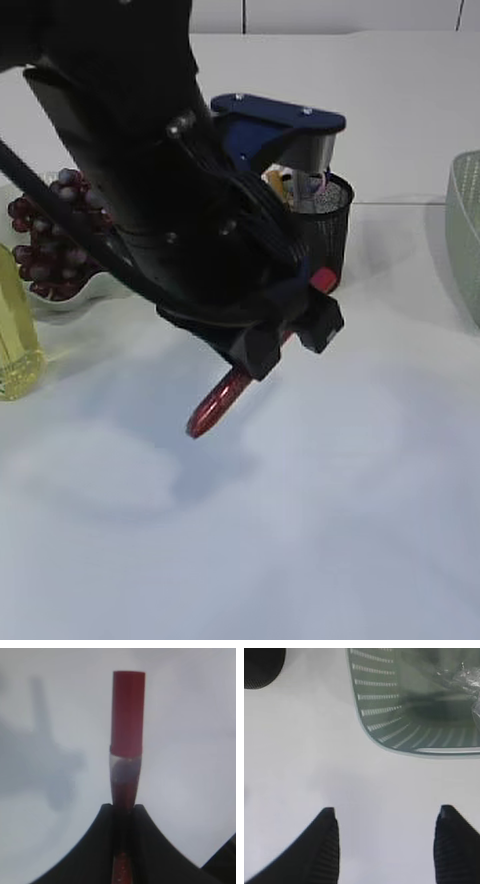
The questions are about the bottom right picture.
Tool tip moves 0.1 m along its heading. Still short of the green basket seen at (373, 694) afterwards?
yes

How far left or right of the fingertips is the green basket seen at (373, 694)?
left by 0.006 m

